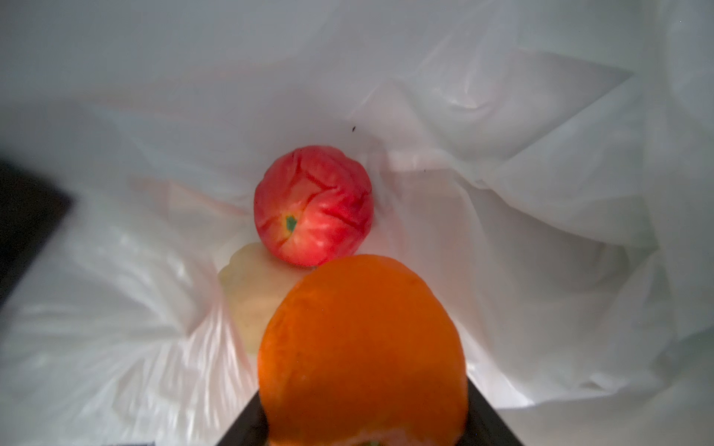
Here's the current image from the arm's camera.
- Quick one: the spot at (359, 401) nearer the lens than the spot at (543, 386)? Return JSON.
- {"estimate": true}
- How far from the spot at (436, 378) is the spot at (306, 369)? Use centimeters. Return JSON.
- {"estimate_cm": 3.4}
- how far away is the spot at (409, 384) from the camera in this shot
Use centimeters. Return JSON.
- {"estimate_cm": 6.5}
- Distance to the spot at (412, 70) exceeds distance to the spot at (436, 378) by how much? Use centimeters. Return JSON.
- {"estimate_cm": 10.0}
- How much distance lies between the spot at (543, 386) and the spot at (359, 401), point to point? Use centimeters. Return JSON.
- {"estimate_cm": 14.6}
- How far off is the spot at (306, 369) from whoever took this picture? Use centimeters. Return JSON.
- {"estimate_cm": 6.6}
- Give me the depth of the spot at (529, 135). Use centimeters. Return JSON.
- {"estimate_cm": 14.5}
